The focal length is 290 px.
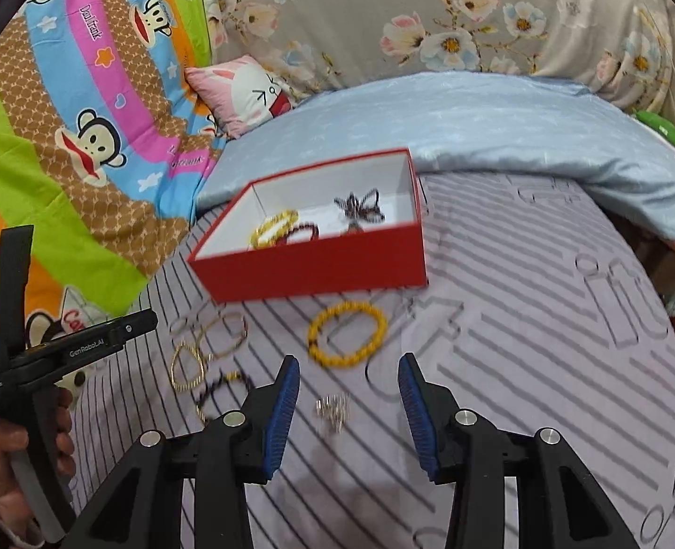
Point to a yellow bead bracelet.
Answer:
[347, 335]

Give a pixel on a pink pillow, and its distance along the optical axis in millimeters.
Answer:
[248, 89], 858 millimeters

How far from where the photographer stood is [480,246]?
26.0cm

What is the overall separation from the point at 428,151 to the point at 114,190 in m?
0.593

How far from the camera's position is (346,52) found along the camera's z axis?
88.6 cm

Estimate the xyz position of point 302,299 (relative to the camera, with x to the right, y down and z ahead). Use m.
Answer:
(-0.033, 0.024, 0.274)

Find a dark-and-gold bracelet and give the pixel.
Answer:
(213, 387)

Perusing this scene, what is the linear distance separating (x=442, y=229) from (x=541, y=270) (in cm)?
11.4

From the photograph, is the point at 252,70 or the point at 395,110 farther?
the point at 252,70

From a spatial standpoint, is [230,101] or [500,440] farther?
[230,101]

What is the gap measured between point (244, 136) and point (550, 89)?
3.610 ft

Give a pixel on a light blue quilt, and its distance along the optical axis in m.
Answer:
(488, 117), 0.483 m

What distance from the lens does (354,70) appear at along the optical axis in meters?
0.947

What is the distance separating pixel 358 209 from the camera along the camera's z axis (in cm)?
34.5

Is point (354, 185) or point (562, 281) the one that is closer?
point (562, 281)

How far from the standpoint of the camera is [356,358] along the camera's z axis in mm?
210

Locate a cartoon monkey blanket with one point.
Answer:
(65,140)

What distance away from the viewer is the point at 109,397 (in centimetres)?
24.5

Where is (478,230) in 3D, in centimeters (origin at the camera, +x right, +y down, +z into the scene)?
(14.7, -4.8, 27.8)

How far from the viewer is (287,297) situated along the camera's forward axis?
0.281 metres

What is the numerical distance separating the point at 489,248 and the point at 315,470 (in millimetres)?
242

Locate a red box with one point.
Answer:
(319, 267)

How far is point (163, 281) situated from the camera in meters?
0.386
